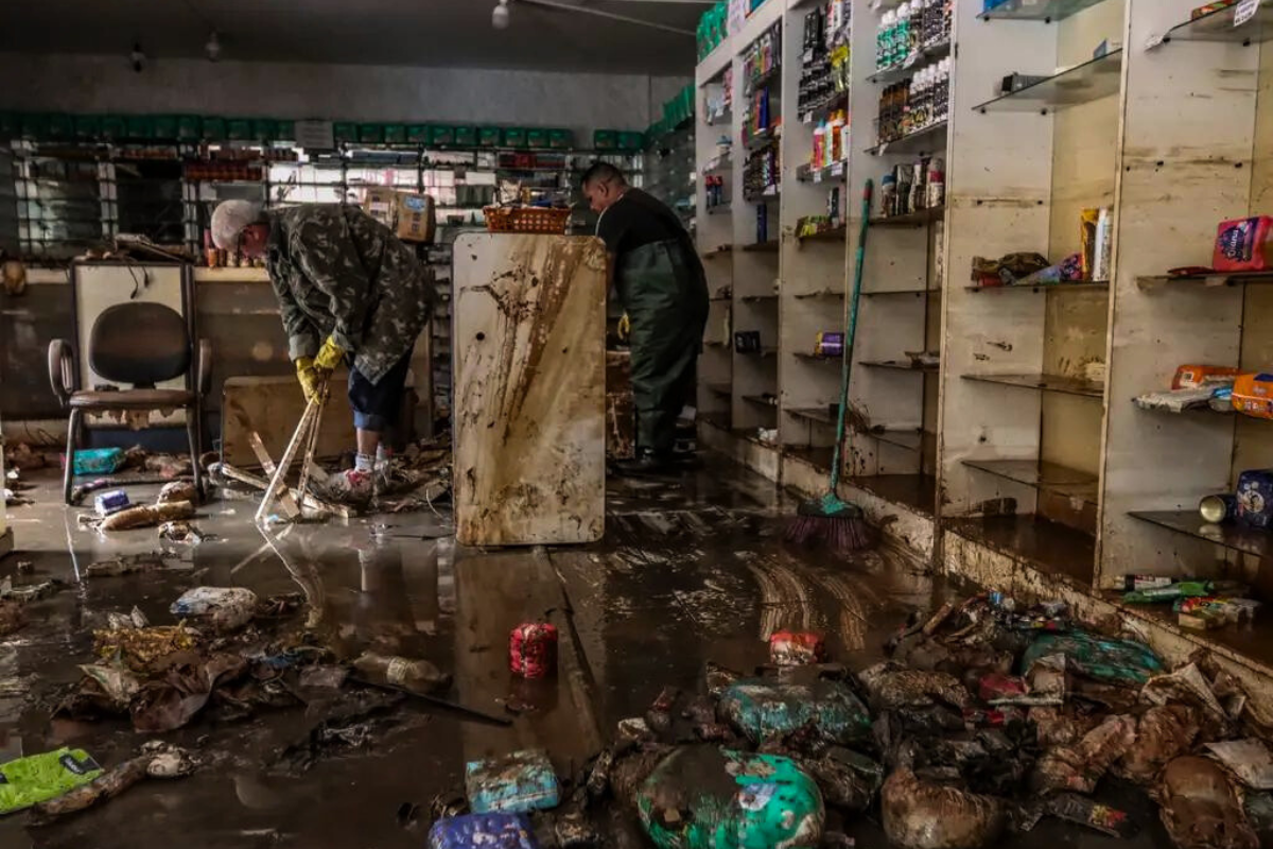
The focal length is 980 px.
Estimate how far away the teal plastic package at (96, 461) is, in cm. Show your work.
Opposite edges: (73, 462), (126, 459)
Actual size ≈ 31.9 cm
Apparent size = √((126 - 73)² + (462 - 459)²) = 53 px
Depth = focal length · actual size / apparent size = 980 · 31.9 / 53 = 589.8 cm
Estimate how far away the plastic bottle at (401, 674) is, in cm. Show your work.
Opposite edges: (354, 659), (449, 683)
Actual size ≈ 27.1 cm
Apparent size = √((449 - 354)² + (683 - 659)²) = 98 px
Depth = focal length · actual size / apparent size = 980 · 27.1 / 98 = 271.0 cm
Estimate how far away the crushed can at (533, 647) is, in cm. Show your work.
Opposite edges: (533, 622), (533, 679)
Actual size ≈ 16.1 cm
Apparent size = 679 - 622 = 57 px
Depth = focal length · actual size / apparent size = 980 · 16.1 / 57 = 276.8 cm
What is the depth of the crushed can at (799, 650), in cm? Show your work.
Opposite edges: (768, 647), (823, 647)
Actual size ≈ 16.1 cm
Apparent size = 823 - 768 = 55 px
Depth = focal length · actual size / apparent size = 980 · 16.1 / 55 = 286.9 cm
